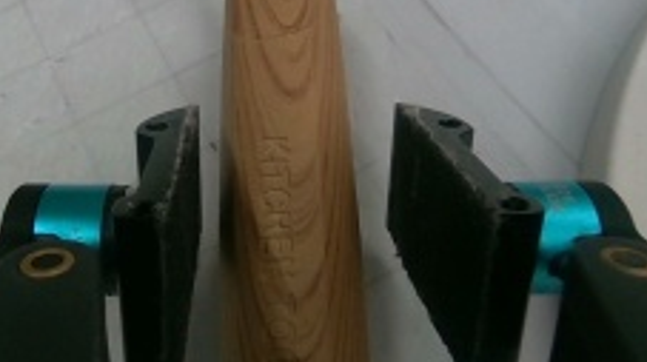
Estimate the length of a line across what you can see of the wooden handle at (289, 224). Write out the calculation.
Actual size ≈ 2.1 cm
Endpoints: (220, 226), (357, 224)
Apparent size = sqrt((357 - 220)^2 + (226 - 224)^2) = 137 px
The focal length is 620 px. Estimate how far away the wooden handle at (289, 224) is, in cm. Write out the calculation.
Depth = focal length * actual size / apparent size = 620 * 2.1 / 137 = 9.5 cm
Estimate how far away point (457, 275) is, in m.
0.07
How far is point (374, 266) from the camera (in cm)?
11.2
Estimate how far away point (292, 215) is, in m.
0.10
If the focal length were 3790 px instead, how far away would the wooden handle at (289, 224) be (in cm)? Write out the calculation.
Depth = focal length * actual size / apparent size = 3790 * 2.1 / 137 = 58.1 cm
